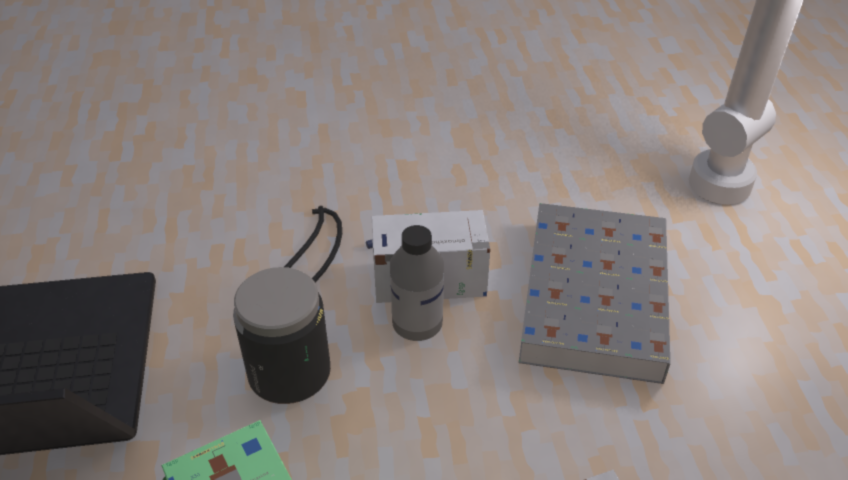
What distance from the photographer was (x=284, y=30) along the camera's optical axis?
1.379m

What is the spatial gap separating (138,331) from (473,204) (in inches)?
16.74

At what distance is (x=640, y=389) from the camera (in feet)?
2.841

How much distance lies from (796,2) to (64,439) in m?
0.846

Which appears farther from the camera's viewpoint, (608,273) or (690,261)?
(690,261)

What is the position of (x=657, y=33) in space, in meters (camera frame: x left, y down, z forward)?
(-0.375, -0.332, 1.371)

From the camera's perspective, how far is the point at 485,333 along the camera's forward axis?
3.016 feet

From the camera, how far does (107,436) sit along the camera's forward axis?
2.605ft

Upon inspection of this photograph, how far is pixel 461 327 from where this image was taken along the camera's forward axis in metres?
0.925

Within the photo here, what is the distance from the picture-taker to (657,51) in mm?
1331

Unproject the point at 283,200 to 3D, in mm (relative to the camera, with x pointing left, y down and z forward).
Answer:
(177, -50, 1077)

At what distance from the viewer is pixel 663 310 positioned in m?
0.897

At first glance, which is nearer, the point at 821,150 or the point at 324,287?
the point at 324,287

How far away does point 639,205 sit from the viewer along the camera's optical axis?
106.9 centimetres

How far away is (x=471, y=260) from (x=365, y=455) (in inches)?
9.29

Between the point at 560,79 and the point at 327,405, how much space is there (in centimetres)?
65.8

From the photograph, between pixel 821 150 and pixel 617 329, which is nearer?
pixel 617 329
